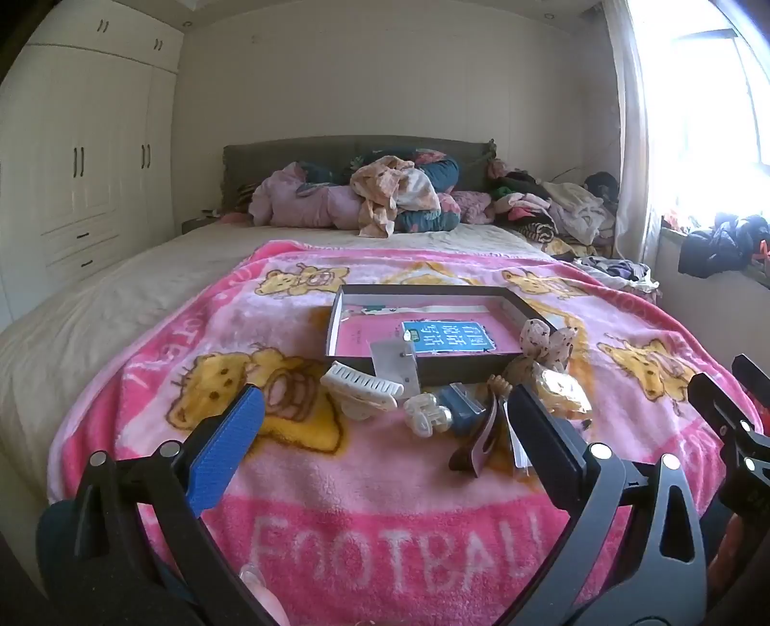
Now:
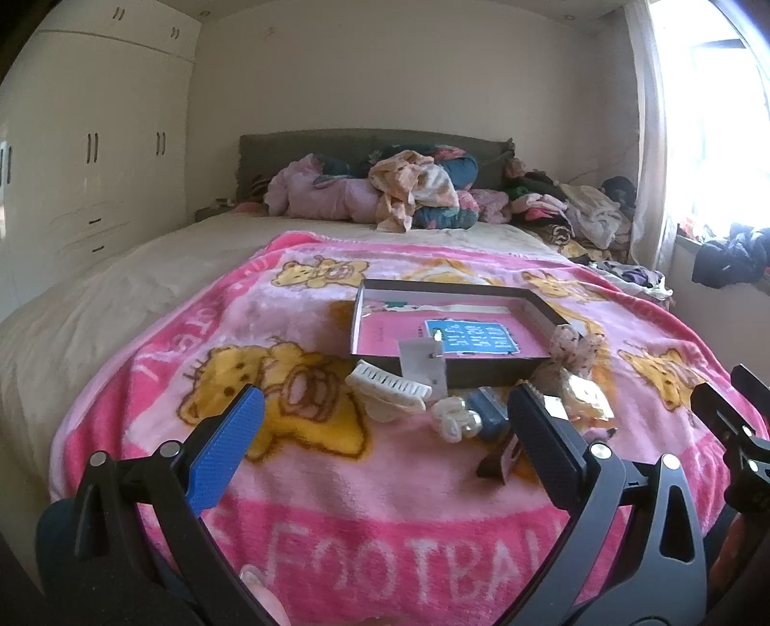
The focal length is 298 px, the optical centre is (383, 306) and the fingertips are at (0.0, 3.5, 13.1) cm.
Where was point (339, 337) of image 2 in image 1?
[319, 341]
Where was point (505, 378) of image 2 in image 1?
[479, 375]
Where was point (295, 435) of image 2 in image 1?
[274, 434]
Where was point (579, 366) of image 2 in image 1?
[553, 360]
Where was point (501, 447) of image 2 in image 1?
[472, 441]
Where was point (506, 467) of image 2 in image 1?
[478, 460]
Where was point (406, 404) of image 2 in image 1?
[379, 402]
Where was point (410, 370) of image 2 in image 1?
[383, 369]
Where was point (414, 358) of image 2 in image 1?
[386, 357]
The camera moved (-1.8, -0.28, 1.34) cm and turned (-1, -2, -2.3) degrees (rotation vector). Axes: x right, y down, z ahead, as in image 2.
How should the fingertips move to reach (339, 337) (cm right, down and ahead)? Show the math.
Match in image 1: (319, 341)
Lens distortion: too large to triangulate
Estimated depth ≈ 38.3 cm
Right of the camera = (x - centre x) · depth / focal length = (339 - 383) · 38.3 / 298 = -5.7 cm
Down from the camera = (y - centre y) · depth / focal length = (337 - 306) · 38.3 / 298 = 4.0 cm
From the fingertips = (right, down, depth) - fingertips = (-5.7, 4.0, 38.3) - (0.0, 3.5, 13.1) = (-5.7, 0.5, 25.2) cm
Between the fingers? no
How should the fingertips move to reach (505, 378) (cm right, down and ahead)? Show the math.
Match in image 1: (479, 375)
Lens distortion: too large to triangulate
Estimated depth ≈ 29.3 cm
Right of the camera ≈ 13.0 cm
Down from the camera ≈ 7.7 cm
From the fingertips = (right, down, depth) - fingertips = (13.0, 7.7, 29.3) - (0.0, 3.5, 13.1) = (13.0, 4.2, 16.2) cm
Between the fingers? no
